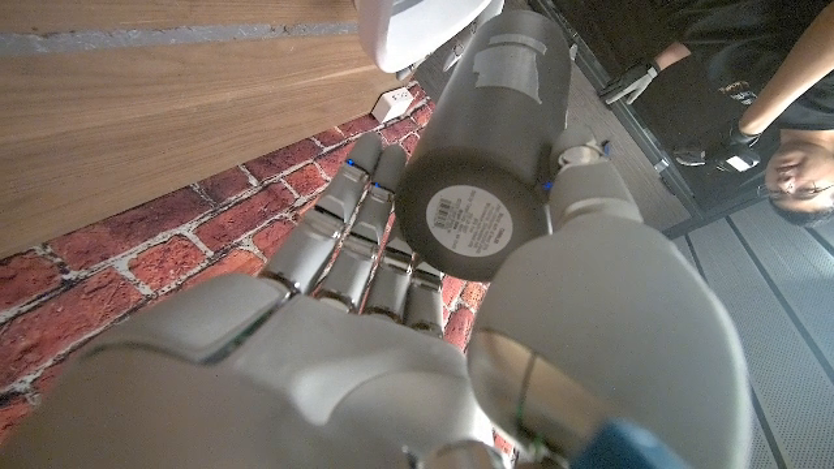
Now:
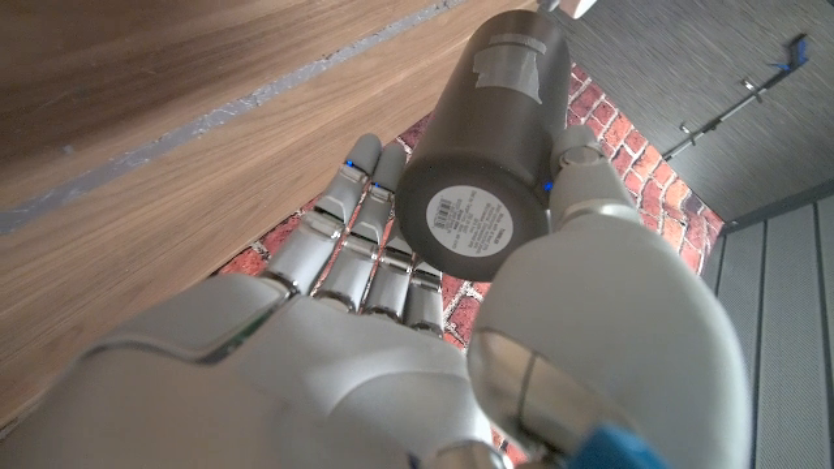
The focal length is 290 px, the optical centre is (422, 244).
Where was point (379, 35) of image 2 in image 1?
[169, 35]
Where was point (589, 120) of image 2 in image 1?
hidden
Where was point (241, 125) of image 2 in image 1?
out of view
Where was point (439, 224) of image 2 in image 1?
moved
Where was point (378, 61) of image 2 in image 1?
[176, 68]
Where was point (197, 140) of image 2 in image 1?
out of view
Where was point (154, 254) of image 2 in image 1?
out of view
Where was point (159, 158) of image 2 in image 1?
out of view
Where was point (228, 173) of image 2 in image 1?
out of view
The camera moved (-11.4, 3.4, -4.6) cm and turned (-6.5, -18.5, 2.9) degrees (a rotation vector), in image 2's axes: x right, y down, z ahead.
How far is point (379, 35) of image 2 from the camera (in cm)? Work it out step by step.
Match in image 1: (169, 35)
Lens distortion: small, but non-square pixels can throw off triangulation
Estimated depth ≈ 40.0 cm
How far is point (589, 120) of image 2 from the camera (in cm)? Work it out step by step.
Match in image 1: hidden, so can't triangulate
Estimated depth ≈ 96.3 cm
